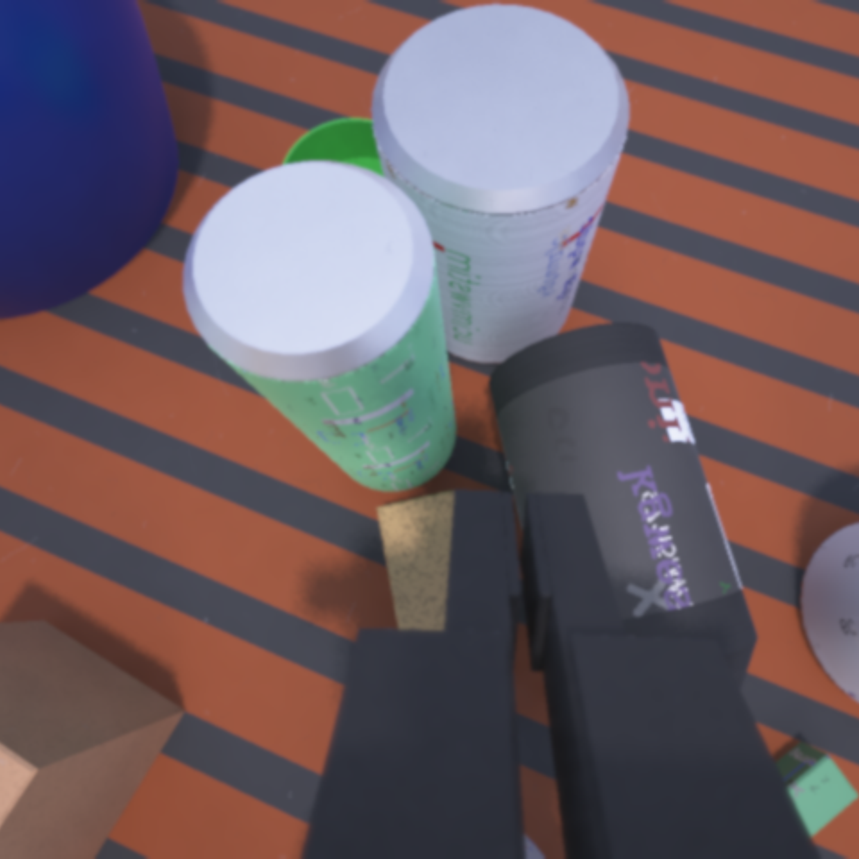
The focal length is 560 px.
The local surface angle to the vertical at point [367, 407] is 0°.
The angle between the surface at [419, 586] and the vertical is 90°.
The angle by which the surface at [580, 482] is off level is 28°.
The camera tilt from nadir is 17°.
